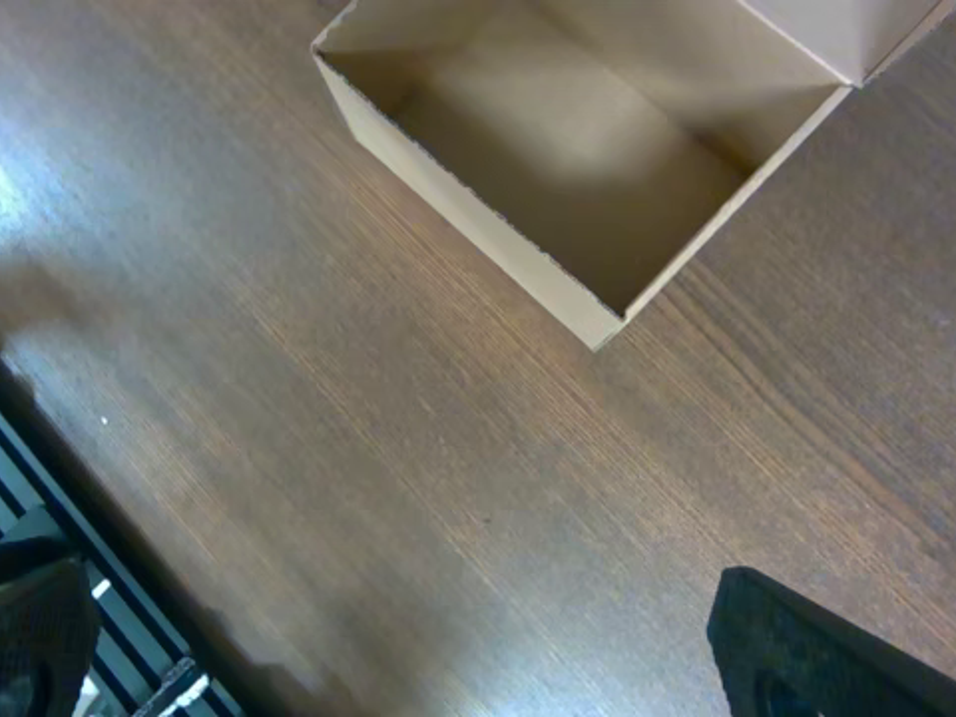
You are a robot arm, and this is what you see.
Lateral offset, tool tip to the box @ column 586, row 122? 10.3 cm to the right.
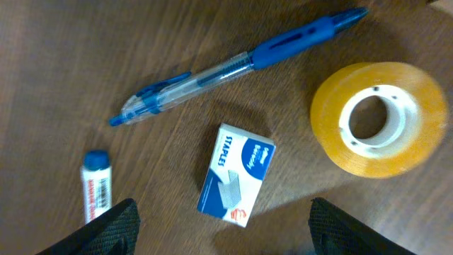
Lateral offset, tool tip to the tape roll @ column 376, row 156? 7.4 cm to the right.
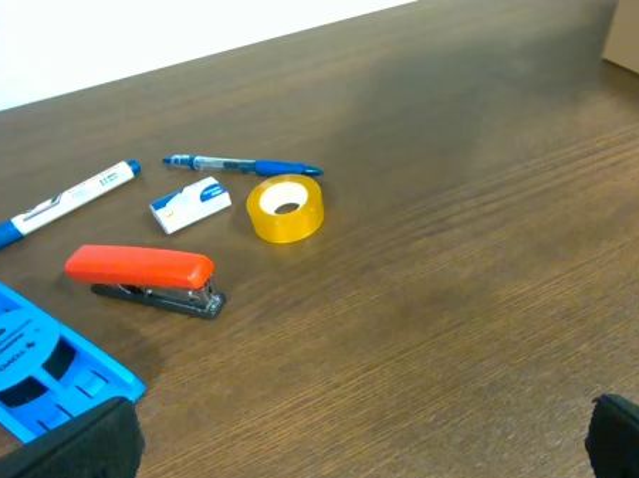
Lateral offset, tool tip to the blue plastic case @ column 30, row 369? 17.4 cm to the left.
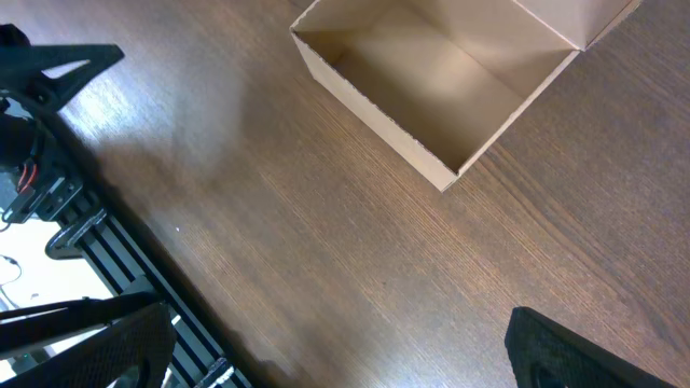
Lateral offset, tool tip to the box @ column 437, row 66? 10.2 cm to the right.
